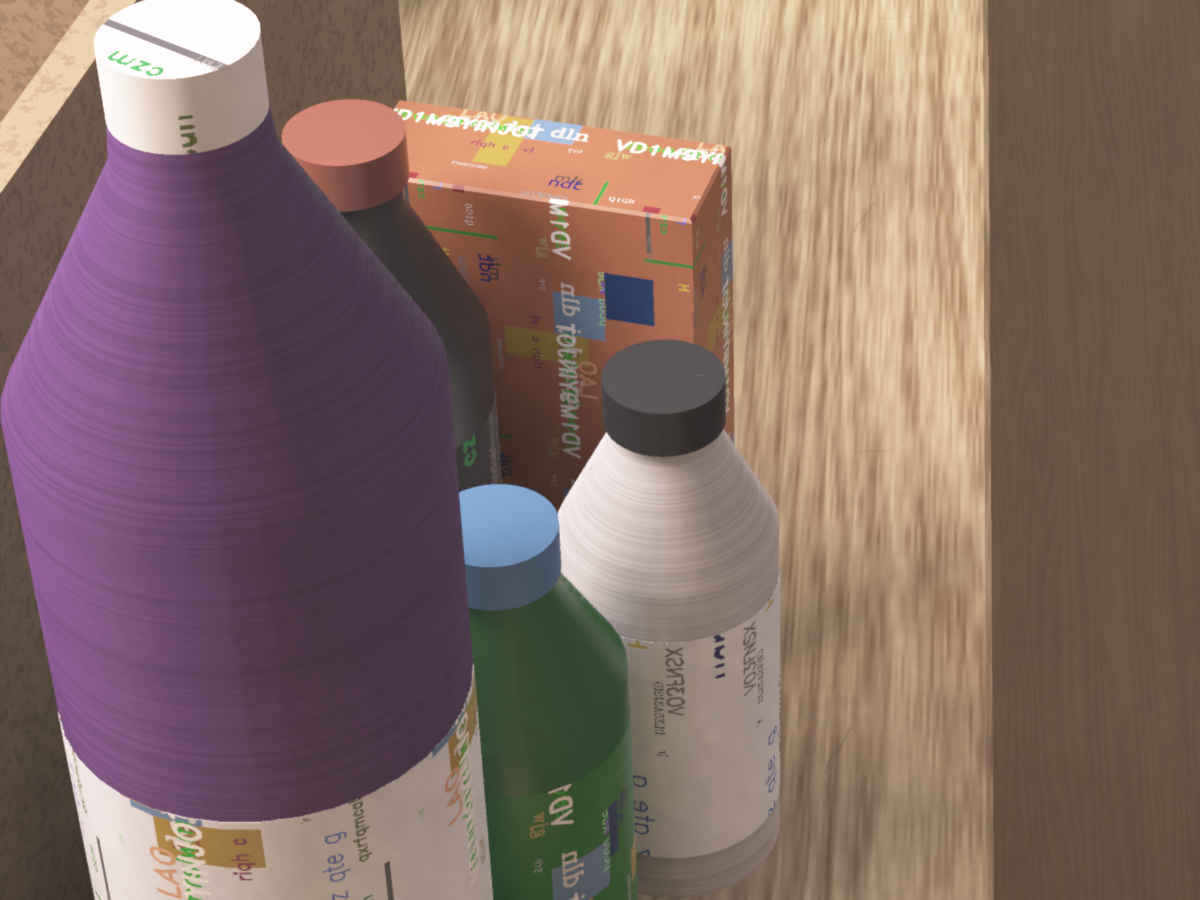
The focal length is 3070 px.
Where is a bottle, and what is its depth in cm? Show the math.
Pixel: (243, 510)
Edges: (12, 475), (454, 438)
Size in pixels = sqrt((454 - 12)^2 + (475 - 438)^2) = 444 px
Physical size ≈ 8.6 cm
Distance from the camera = focal length * physical size / size in pixels = 3070 * 8.6 / 444 = 59.5 cm
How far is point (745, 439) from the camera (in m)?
0.96
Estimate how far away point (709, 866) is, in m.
0.80
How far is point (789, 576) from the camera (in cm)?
91.1
